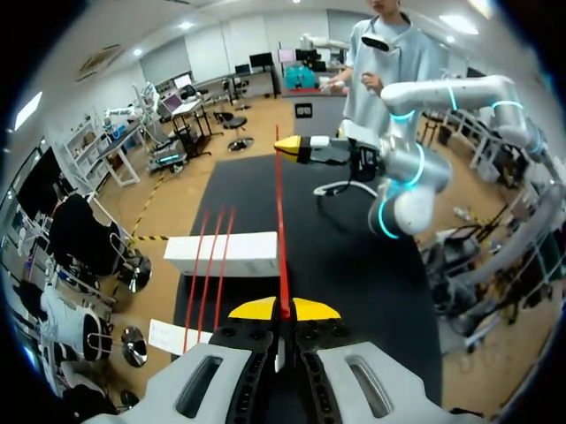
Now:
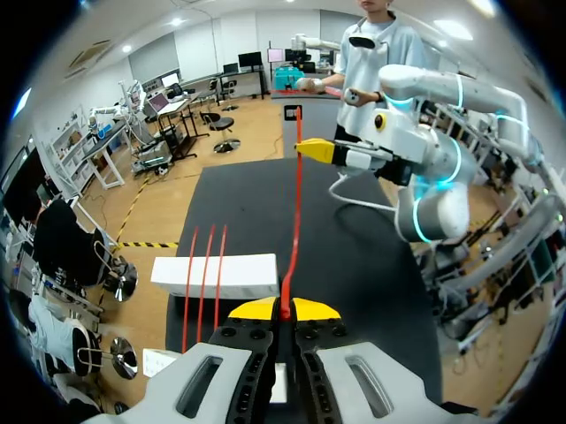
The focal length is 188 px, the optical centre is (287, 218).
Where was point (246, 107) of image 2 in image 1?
[259, 106]
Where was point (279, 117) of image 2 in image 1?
[290, 116]
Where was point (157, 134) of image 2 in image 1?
[172, 134]
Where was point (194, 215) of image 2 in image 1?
[206, 204]
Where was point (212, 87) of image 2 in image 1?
[225, 88]
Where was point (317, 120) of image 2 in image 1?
[327, 117]
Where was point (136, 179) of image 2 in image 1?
[151, 177]
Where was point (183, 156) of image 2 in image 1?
[198, 154]
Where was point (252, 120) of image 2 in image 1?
[265, 119]
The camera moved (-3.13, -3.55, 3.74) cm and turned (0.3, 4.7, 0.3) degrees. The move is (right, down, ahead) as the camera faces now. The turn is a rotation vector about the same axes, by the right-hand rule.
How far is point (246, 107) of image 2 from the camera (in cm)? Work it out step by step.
In image 1: (259, 106)
Lens distortion: too large to triangulate
Estimated depth ≈ 333.6 cm
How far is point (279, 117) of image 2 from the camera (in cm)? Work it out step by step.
In image 1: (290, 116)
Lens distortion: too large to triangulate
Estimated depth ≈ 285.0 cm
